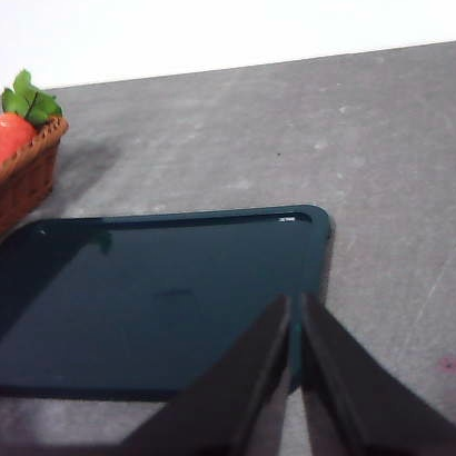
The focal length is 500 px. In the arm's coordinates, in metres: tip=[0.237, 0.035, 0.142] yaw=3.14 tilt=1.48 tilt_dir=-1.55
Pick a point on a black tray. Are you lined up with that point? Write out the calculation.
Black tray: at (139, 300)
Where the gripper would land if it went straight down: below the image
Offset right in the image: about -0.126 m
Offset up in the image: about 0.162 m
Image right, in the arm's axes = (cos(yaw), sin(yaw)) = (cos(3.14), sin(3.14)) = (-1.000, 0.002)
Image up, in the arm's axes = (-sin(yaw), cos(yaw)) = (-0.002, -1.000)
Move = offset right * image right + offset up * image up = -0.126 * (-1.000, 0.002) + 0.162 * (-0.002, -1.000) = (0.126, -0.162) m
Goal = tip + move = (0.237, 0.035) + (0.126, -0.162) = (0.363, -0.127) m
Length of the move = sqrt(0.126^2 + (-0.162)^2) = 0.205 m
Lined up (within 0.02 m)? 0.205 >= 0.02, so no
